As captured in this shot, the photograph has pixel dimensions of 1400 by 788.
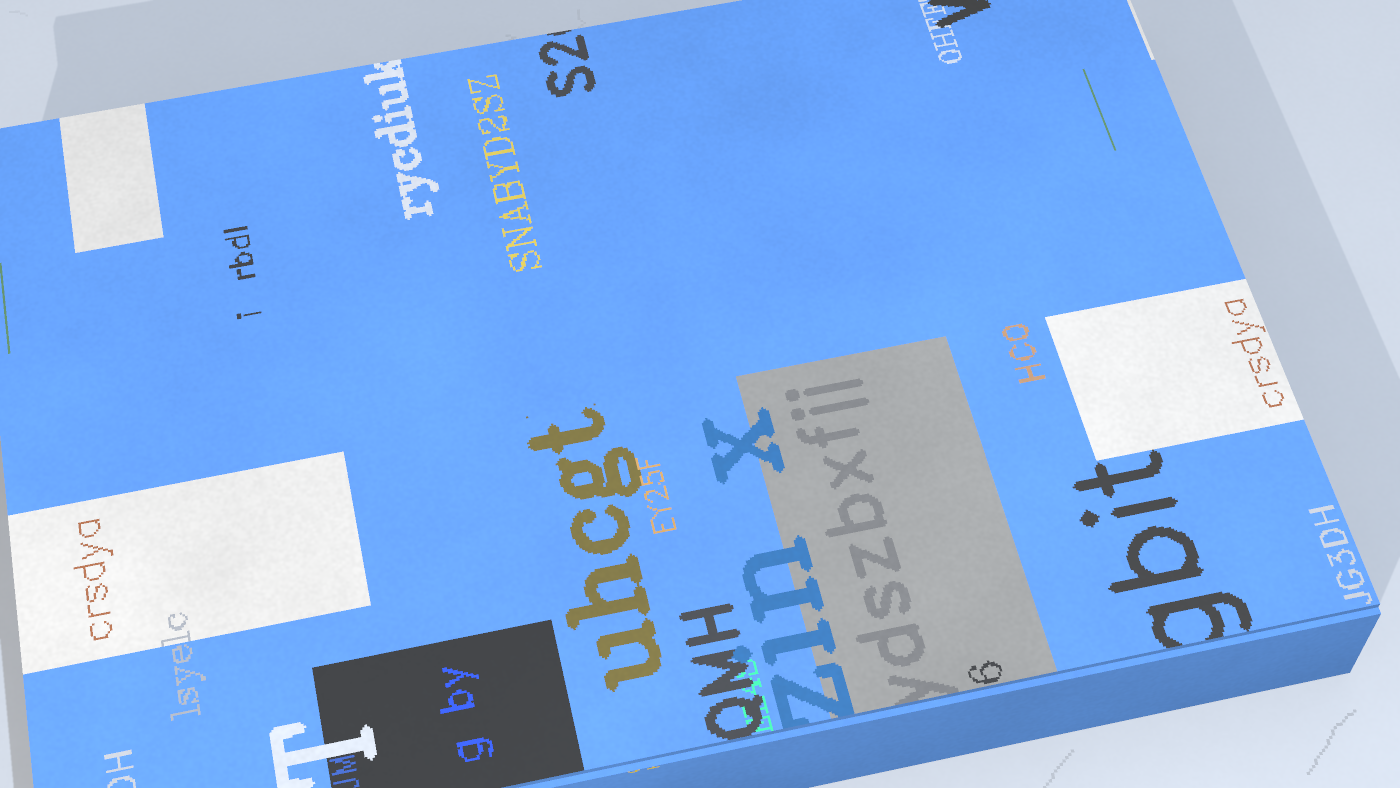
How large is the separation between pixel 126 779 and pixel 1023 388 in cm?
13.3

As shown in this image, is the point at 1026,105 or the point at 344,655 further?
the point at 1026,105

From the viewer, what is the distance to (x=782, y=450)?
348mm

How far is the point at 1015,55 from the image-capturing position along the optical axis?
0.385 metres

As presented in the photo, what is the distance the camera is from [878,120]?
1.240 feet

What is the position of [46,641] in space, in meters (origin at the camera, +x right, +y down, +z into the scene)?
(-0.087, 0.033, 0.332)

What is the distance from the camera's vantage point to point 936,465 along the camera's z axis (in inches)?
13.64

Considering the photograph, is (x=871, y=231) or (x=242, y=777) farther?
(x=871, y=231)

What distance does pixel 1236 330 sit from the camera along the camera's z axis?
1.176 ft

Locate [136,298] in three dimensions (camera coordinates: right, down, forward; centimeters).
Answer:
(-8.1, -1.4, 36.0)

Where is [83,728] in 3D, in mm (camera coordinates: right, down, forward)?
(-80, 44, 325)

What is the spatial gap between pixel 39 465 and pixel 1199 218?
17.0 cm

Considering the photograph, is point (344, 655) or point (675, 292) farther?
point (675, 292)

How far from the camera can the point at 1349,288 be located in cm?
38.6

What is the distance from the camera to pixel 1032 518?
13.47 inches

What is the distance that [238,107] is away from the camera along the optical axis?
0.379 meters

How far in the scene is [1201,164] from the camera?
39.8 cm

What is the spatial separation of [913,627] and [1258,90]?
0.411 feet

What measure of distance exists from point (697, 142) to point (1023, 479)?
0.074 meters

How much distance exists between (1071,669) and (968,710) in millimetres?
15
